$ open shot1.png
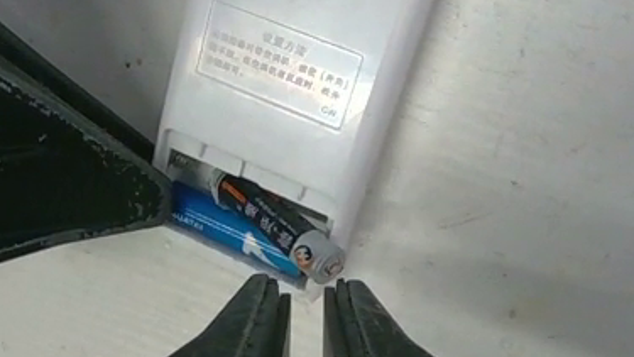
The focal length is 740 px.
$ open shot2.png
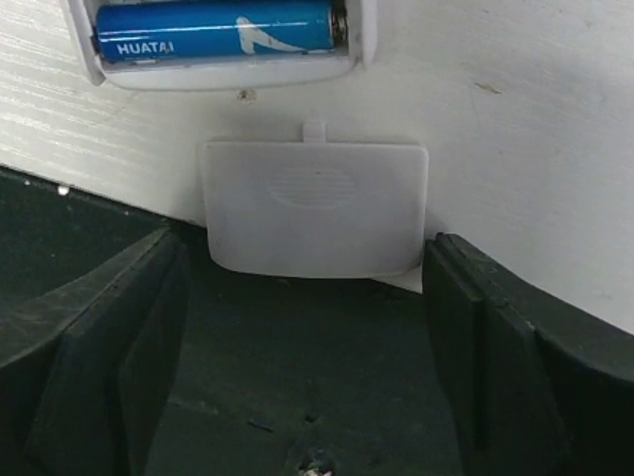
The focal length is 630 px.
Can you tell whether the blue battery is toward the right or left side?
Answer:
Left.
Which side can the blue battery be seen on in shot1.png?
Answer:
Left.
